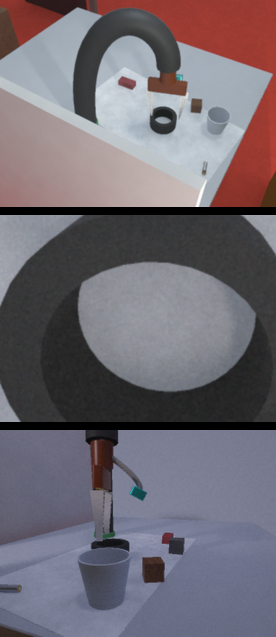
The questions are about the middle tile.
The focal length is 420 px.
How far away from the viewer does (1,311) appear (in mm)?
138

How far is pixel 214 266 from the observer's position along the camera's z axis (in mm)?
123

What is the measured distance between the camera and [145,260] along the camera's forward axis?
0.12 m

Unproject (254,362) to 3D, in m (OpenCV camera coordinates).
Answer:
(0.047, 0.018, 0.166)

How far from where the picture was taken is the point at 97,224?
123 mm

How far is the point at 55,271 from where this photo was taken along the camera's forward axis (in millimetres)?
130

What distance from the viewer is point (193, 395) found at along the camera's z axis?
0.19m

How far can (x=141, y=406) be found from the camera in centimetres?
18.6

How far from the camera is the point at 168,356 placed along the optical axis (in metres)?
0.19

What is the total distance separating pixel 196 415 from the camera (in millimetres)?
176
